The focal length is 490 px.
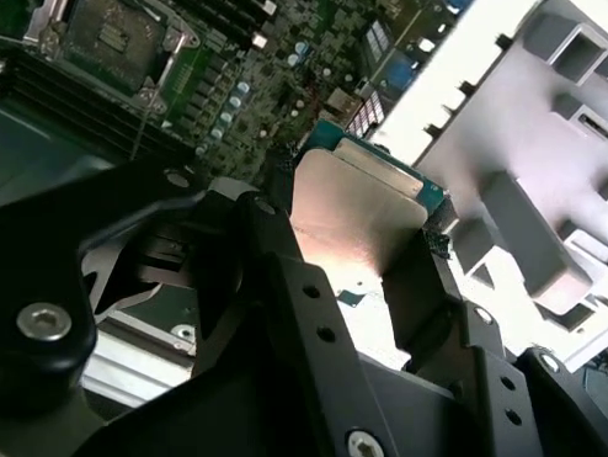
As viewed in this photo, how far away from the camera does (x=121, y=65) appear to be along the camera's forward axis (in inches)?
13.75

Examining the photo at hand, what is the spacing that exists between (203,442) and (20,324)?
2.8 centimetres

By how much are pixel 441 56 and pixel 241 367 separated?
16.4cm

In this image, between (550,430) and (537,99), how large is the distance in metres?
0.328

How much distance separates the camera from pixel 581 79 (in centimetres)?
32.0

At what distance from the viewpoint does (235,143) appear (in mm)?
378

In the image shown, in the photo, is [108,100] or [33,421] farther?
[108,100]

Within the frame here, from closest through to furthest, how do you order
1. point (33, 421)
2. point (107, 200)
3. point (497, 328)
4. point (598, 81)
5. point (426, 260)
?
1. point (33, 421)
2. point (107, 200)
3. point (497, 328)
4. point (426, 260)
5. point (598, 81)

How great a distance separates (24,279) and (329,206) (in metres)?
0.088

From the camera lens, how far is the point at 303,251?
14.8cm

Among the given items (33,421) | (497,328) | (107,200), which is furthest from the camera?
(497,328)

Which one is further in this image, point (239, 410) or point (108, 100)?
point (108, 100)

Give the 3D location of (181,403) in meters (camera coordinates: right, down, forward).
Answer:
(-0.017, 0.024, 0.065)

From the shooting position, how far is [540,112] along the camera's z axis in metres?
0.371

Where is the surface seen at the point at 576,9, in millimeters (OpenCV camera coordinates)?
(187, -150, 334)

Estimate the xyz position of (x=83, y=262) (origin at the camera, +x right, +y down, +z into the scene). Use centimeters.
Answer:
(-3.6, 0.6, 7.9)

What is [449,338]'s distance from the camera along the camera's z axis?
11.2 centimetres

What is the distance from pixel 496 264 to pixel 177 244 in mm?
398

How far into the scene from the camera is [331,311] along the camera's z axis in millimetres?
84

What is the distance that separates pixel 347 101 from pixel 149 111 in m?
0.146

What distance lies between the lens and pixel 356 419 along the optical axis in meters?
0.065

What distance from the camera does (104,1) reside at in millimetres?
329

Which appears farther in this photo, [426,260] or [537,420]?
[426,260]
